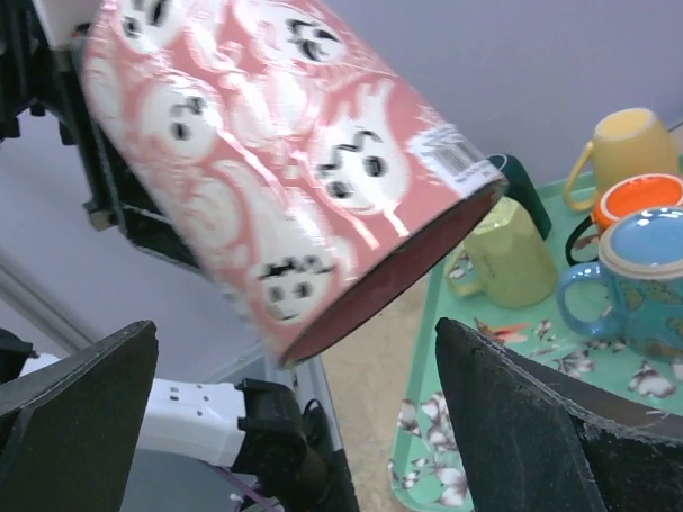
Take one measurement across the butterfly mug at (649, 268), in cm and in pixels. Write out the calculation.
Physical size ≈ 12.9 cm
Endpoints: (649, 208), (649, 356)
Size in the image = 356 - 208 = 148 px
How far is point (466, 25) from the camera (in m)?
0.586
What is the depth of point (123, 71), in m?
0.144
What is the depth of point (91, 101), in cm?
16.1
